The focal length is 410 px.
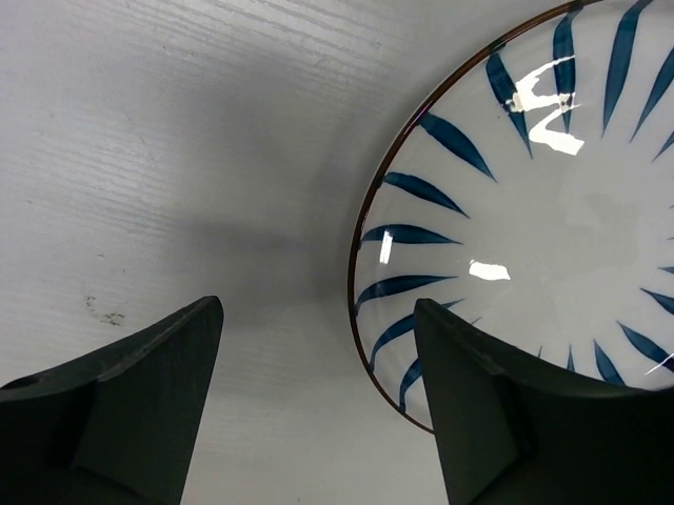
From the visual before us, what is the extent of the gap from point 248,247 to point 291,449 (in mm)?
113

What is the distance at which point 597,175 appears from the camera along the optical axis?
0.174 m

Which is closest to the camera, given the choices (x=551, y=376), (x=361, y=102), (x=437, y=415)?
(x=551, y=376)

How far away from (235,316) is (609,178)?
0.558 ft

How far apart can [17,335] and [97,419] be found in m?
0.120

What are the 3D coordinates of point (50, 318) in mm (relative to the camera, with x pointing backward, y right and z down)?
(-159, -110, 23)

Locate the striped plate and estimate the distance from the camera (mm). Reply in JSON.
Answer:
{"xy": [527, 210], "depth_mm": 175}

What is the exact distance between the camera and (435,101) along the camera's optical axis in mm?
144

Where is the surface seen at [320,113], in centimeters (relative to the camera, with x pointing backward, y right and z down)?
(-14.5, -0.4, -5.2)

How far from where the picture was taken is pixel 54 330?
0.161 m

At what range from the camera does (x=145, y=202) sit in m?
0.147

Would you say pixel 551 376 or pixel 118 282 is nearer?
pixel 551 376

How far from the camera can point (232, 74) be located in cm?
13.5

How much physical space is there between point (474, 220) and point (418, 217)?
2.5cm

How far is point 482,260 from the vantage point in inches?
7.12

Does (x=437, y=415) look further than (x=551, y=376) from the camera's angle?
Yes

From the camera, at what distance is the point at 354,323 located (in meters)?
0.176

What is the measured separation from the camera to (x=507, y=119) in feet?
0.512
